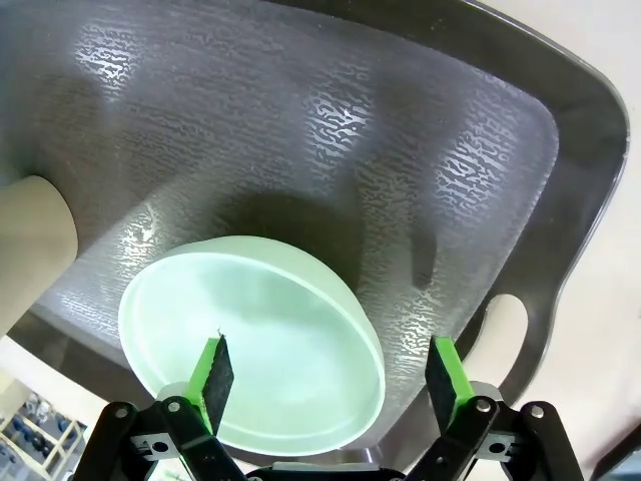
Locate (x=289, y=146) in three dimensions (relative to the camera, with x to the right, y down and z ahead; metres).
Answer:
(-0.015, -0.042, 0.146)

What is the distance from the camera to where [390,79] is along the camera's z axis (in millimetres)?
128

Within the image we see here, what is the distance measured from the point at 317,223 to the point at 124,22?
134 millimetres

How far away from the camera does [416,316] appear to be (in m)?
0.17

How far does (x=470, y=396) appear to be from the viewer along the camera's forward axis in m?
0.10

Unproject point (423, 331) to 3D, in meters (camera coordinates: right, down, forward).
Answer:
(0.050, 0.042, 0.177)

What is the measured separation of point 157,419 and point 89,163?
0.468ft

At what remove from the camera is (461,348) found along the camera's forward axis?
0.18 meters

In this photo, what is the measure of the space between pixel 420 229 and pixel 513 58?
3.20 inches

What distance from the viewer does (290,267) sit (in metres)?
0.12

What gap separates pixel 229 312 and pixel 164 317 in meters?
0.03

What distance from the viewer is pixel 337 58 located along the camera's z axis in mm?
127

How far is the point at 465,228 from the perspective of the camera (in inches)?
5.92

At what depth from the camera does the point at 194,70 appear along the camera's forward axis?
13.6 centimetres

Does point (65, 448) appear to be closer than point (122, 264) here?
No

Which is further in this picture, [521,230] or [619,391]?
[619,391]

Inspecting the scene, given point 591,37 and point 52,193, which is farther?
point 52,193

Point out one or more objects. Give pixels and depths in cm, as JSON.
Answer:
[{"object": "mint green bowl", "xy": [250, 331], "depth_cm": 15.9}, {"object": "dark tray", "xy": [300, 120], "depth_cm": 14.0}, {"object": "tan cup", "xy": [30, 241], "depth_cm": 14.4}]
